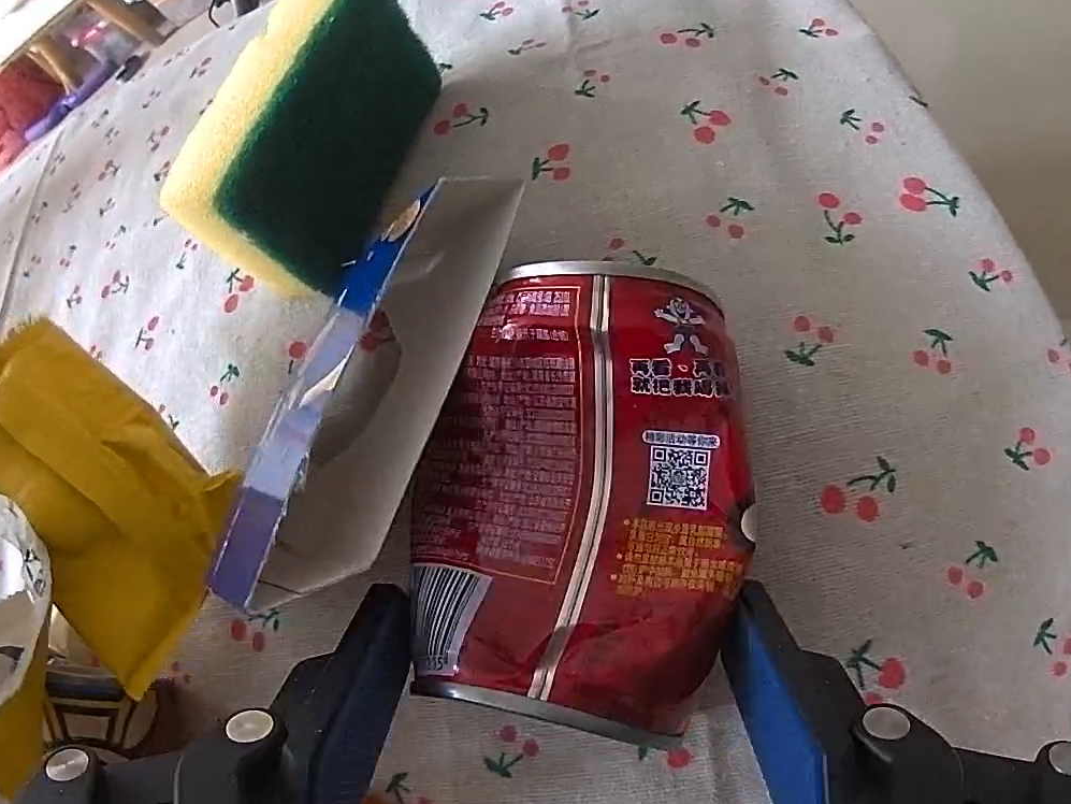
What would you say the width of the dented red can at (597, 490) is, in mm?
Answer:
58 mm.
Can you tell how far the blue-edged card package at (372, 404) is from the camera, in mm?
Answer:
109 mm.
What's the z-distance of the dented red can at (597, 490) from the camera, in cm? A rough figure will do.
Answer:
11 cm.
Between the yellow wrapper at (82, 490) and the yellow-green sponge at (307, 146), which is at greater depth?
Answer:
The yellow-green sponge.
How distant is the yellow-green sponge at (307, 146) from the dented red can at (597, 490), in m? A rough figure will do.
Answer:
0.12 m.
